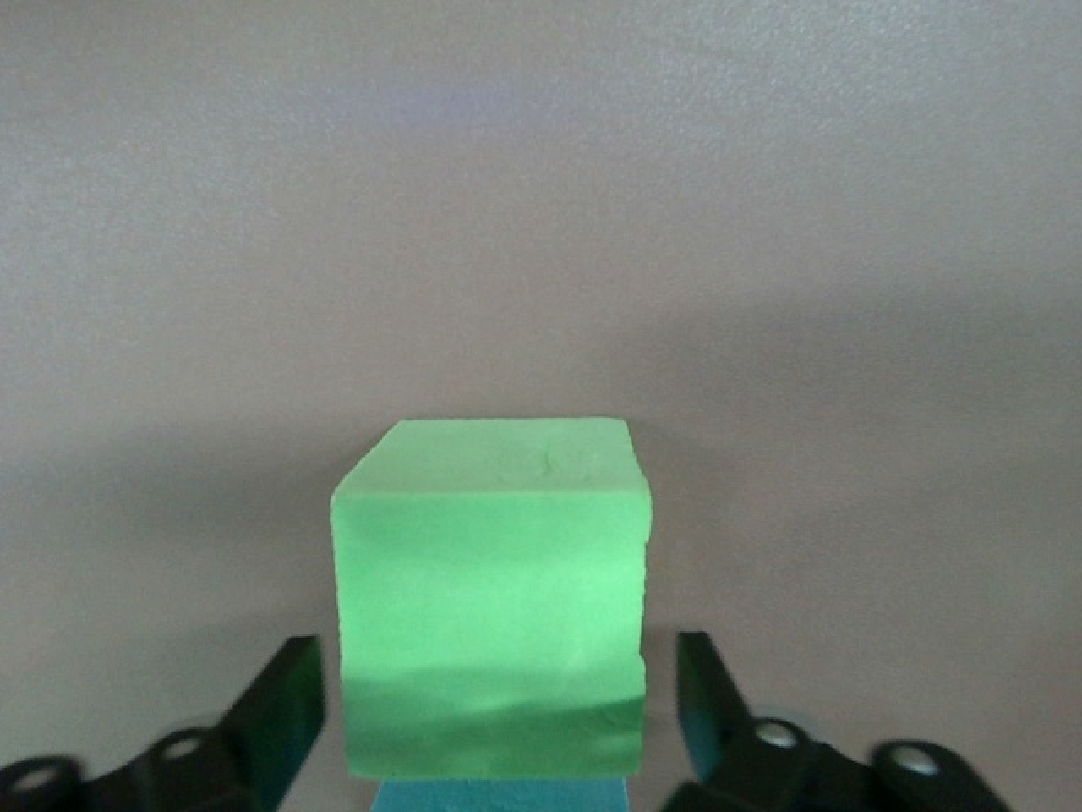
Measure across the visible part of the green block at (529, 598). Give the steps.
Actual size ≈ 5.6 cm
Opposite edges: (339, 600), (643, 597)
Size in pixels = √((643 − 339)² + (600 − 597)²) = 304 px
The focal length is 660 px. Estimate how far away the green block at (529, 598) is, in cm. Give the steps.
Depth = focal length × actual size ÷ size in pixels = 660 × 5.6 ÷ 304 = 12.2 cm
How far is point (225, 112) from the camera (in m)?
0.156
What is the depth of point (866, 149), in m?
0.159
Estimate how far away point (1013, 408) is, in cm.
17.4
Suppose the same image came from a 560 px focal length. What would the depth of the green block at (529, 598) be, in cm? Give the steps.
Depth = focal length × actual size ÷ size in pixels = 560 × 5.6 ÷ 304 = 10.3 cm
